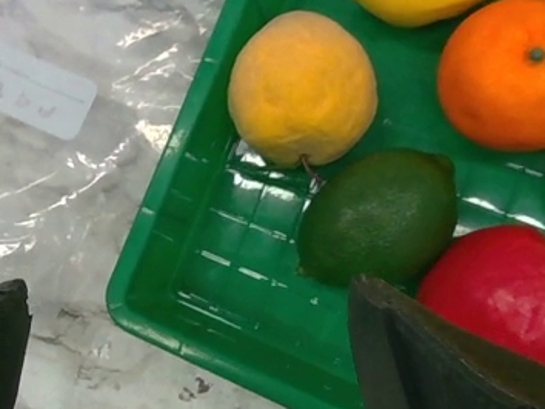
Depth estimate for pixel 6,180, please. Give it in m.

0.389 m

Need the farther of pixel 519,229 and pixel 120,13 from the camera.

pixel 120,13

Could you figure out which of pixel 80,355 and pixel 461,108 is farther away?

pixel 80,355

